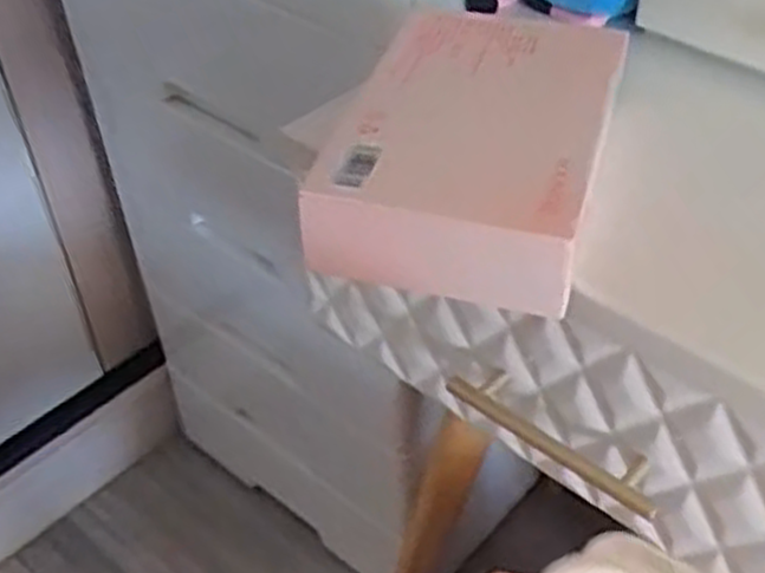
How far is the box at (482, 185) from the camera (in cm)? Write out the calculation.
Edge pixels: (484, 16), (431, 295)
Physical size ≈ 15.4 cm
Apparent size = √((484 - 431)² + (295 - 16)²) = 284 px
Focal length ≈ 940 px
Distance = focal length × physical size / apparent size = 940 × 15.4 / 284 = 51.0 cm
